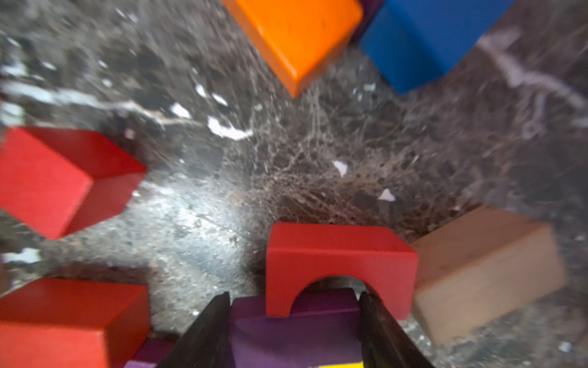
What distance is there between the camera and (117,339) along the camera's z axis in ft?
0.32

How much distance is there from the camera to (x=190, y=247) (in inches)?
4.36

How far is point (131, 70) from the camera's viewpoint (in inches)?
3.69

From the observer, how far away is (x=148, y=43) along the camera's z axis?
0.301 ft

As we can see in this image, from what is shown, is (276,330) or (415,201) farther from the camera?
(415,201)

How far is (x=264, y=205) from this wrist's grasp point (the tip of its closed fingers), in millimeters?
47

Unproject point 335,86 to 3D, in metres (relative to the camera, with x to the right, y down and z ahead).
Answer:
(0.021, -0.045, 0.096)

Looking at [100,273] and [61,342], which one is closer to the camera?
[61,342]

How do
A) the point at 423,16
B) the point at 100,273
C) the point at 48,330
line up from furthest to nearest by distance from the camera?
the point at 100,273, the point at 48,330, the point at 423,16

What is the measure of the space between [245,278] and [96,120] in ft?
0.34

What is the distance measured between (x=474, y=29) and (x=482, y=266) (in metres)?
0.08

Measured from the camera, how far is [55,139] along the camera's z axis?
7.7 cm

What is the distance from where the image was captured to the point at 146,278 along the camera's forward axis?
0.11 meters

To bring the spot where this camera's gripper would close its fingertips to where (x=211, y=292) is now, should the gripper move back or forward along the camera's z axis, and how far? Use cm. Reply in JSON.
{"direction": "forward", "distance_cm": 2.1}

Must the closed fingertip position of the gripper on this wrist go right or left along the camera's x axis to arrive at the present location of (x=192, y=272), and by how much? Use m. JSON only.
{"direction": "left", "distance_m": 0.055}

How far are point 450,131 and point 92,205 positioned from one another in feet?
0.54

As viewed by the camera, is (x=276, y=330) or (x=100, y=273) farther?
(x=100, y=273)

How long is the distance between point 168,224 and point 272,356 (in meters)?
0.08

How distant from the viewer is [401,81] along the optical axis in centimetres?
8.8

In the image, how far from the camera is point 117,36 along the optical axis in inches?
3.58

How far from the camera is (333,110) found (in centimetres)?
9.8

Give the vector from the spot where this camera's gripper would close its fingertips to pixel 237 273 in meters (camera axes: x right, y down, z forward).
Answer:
(-0.030, -0.007, 0.019)

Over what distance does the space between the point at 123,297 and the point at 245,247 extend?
0.07 metres

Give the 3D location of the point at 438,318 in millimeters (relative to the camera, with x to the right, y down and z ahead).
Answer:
(64, 52, 89)

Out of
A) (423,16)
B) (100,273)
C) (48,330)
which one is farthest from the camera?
(100,273)

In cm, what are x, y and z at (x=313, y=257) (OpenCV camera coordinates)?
(0.8, 2.4, 7.6)

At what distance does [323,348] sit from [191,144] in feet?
0.34
